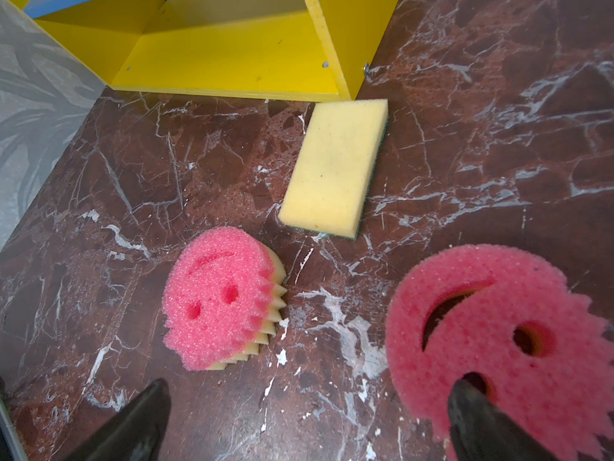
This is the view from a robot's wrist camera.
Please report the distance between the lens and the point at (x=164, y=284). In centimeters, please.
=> 29.7
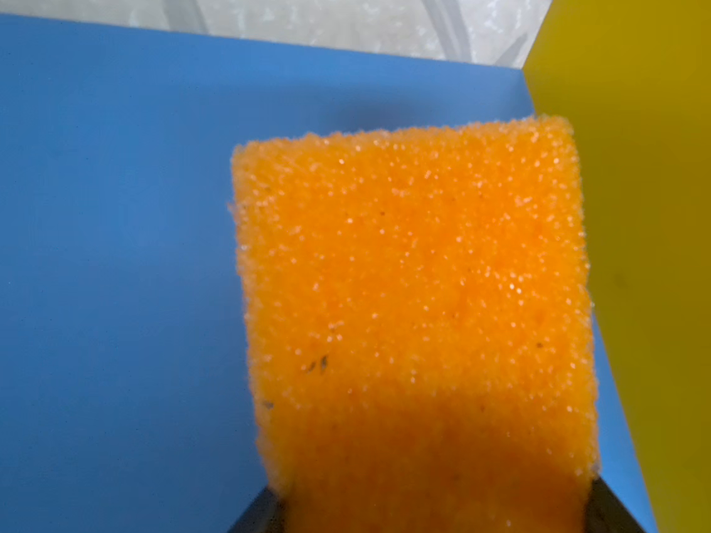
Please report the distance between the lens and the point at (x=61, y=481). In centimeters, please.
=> 12.6
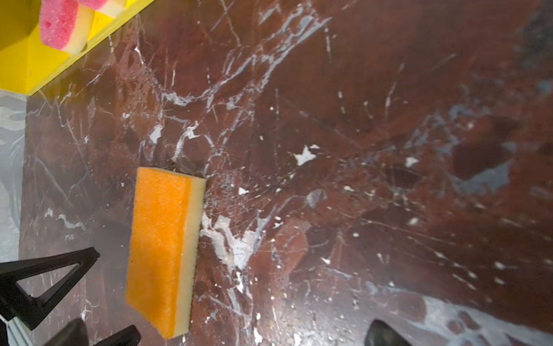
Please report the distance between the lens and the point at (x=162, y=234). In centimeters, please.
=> 20.6
